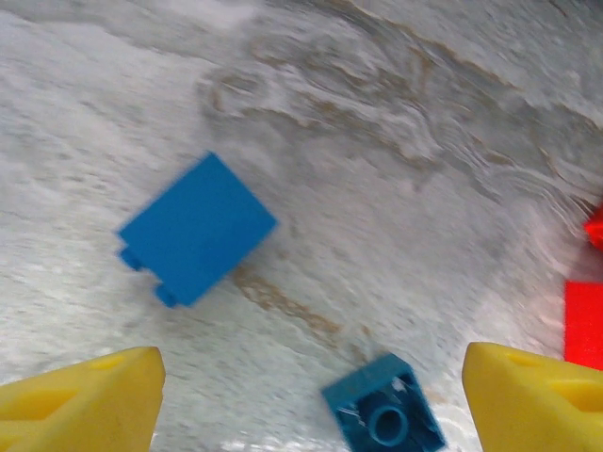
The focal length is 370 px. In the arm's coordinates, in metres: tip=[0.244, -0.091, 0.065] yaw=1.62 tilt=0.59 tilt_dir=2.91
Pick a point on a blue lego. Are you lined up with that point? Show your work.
Blue lego: at (193, 234)
Spot straight below the gripper: (287, 331)
Error right in the image ~ -0.032 m
Error up in the image ~ 0.035 m
Image right, in the arm's axes = (cos(yaw), sin(yaw)) = (cos(1.62), sin(1.62)) = (-0.049, 0.999)
Image up, in the arm's axes = (-sin(yaw), cos(yaw)) = (-0.999, -0.049)
Move = error right * image right + error up * image up = -0.032 * (-0.049, 0.999) + 0.035 * (-0.999, -0.049) = (-0.033, -0.034) m
New position = tip + move = (0.244, -0.091) + (-0.033, -0.034) = (0.211, -0.125) m
Distance to move = sqrt((-0.033)**2 + (-0.034)**2) = 0.047 m
Lined up (within 0.02 m)? 0.047 >= 0.02, so no
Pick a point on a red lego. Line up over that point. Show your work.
Red lego: at (582, 296)
Spot straight below the gripper: (287, 331)
Error right in the image ~ 0.126 m
Error up in the image ~ 0.013 m
Image right, in the arm's axes = (cos(yaw), sin(yaw)) = (cos(1.62), sin(1.62)) = (-0.049, 0.999)
Image up, in the arm's axes = (-sin(yaw), cos(yaw)) = (-0.999, -0.049)
Move = error right * image right + error up * image up = 0.126 * (-0.049, 0.999) + 0.013 * (-0.999, -0.049) = (-0.019, 0.125) m
New position = tip + move = (0.244, -0.091) + (-0.019, 0.125) = (0.225, 0.034) m
Distance to move = sqrt((-0.019)**2 + 0.125**2) = 0.126 m
Already lined up (within 0.02 m)? 0.126 >= 0.02, so no
